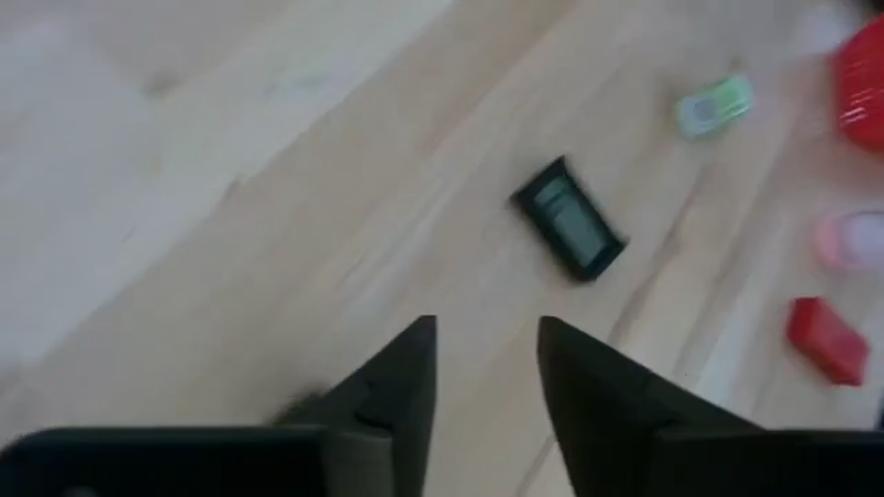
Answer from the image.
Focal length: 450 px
In a photo editor, should I drag the small black display at [554, 202] left or right to bring it horizontally closer to the red block at [826, 340]? -> right
If someone said the camera shows the small black display at [554, 202] on the gripper's right, would you agree or disagree? -> agree
Gust hitting the red block at [826, 340] on its centre-facing side: would it move right or left in the photo? -> right
If fog creeps into the image from the bottom edge, which of the red block at [826, 340] or the small black display at [554, 202] is swallowed first? -> the red block
